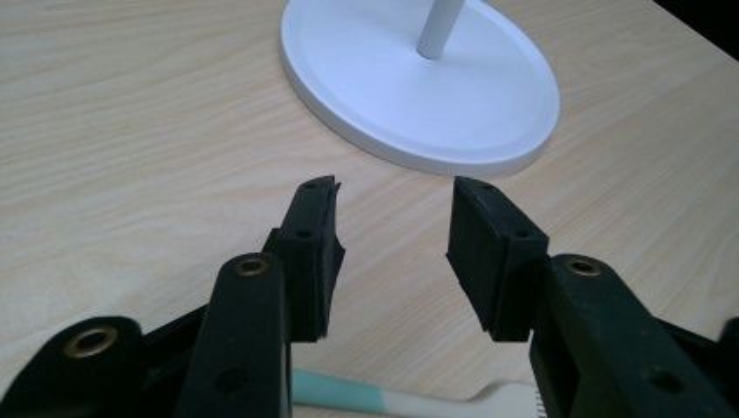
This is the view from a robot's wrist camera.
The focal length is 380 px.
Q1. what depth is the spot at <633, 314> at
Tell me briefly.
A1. The distance between the lens and the spot at <633, 314> is 6.1 centimeters.

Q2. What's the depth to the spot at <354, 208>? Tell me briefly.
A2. The estimated depth of the spot at <354, 208> from the camera is 20.2 centimeters.

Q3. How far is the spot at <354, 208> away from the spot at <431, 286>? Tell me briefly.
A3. Measured in 3D, the distance from the spot at <354, 208> to the spot at <431, 286> is 5.7 centimeters.

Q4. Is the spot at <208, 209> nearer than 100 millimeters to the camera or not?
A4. No

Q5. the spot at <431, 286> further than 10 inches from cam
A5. No

